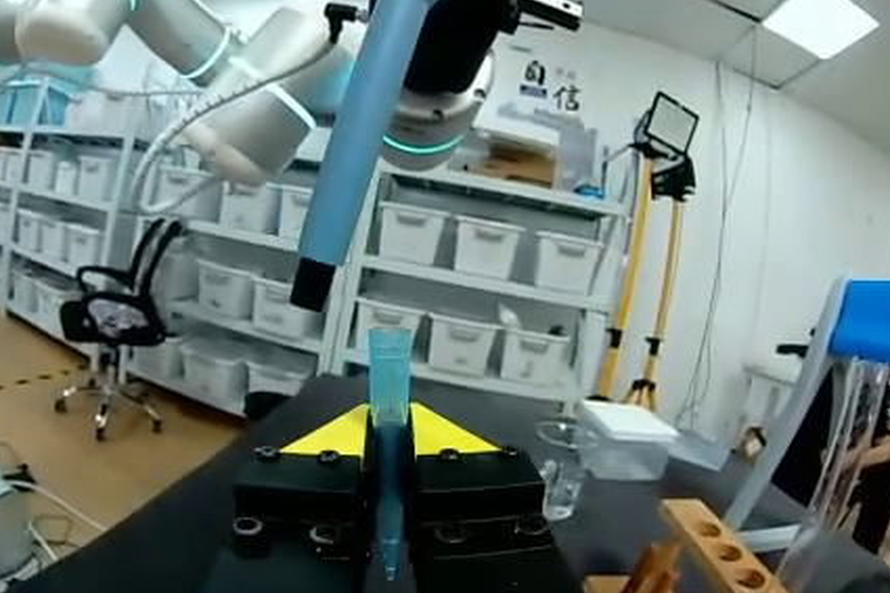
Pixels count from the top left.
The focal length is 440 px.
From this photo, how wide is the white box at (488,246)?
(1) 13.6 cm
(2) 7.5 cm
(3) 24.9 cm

(3) 24.9 cm

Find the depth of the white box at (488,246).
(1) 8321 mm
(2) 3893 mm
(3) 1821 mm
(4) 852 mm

(3) 1821 mm

